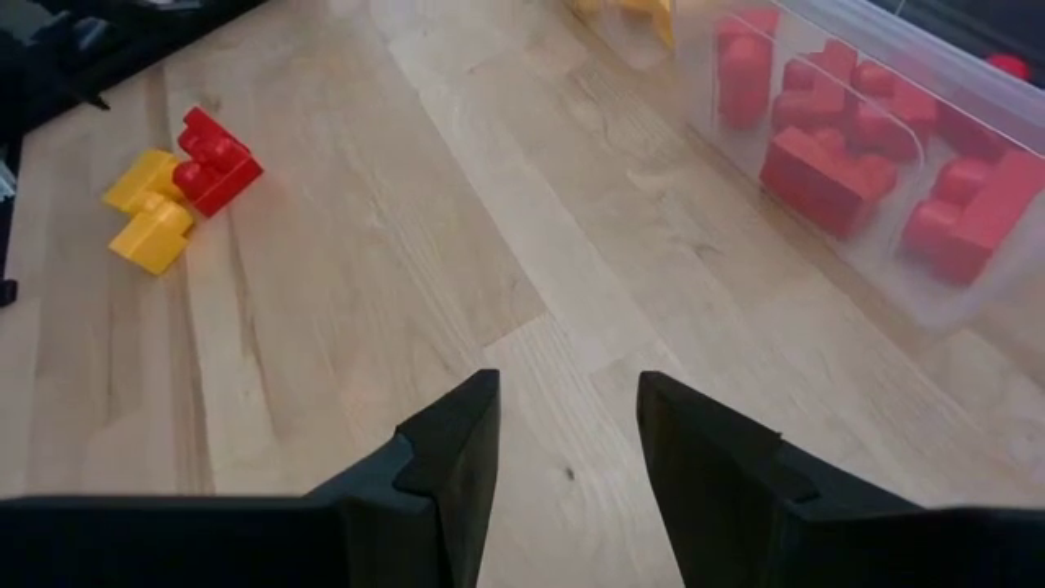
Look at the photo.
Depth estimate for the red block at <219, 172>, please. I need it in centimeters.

The camera is 44.3 centimeters from the red block at <219, 172>.

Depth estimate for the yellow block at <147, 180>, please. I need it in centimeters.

The camera is 43.6 centimeters from the yellow block at <147, 180>.

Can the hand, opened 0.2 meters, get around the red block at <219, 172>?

yes

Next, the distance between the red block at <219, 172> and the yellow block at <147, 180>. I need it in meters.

It's about 0.058 meters.

